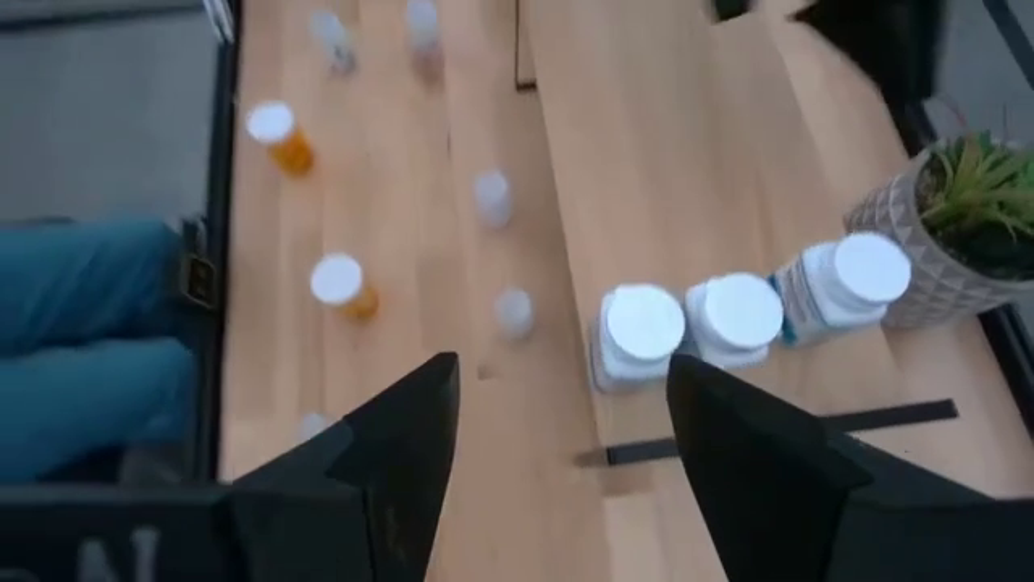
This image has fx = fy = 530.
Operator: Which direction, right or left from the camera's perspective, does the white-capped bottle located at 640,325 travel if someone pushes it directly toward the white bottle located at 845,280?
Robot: Right
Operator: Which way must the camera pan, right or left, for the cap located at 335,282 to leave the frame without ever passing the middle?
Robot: Right
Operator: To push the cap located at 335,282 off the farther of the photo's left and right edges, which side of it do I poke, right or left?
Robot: Left
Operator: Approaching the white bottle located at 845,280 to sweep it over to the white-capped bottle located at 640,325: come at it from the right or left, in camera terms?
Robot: Right
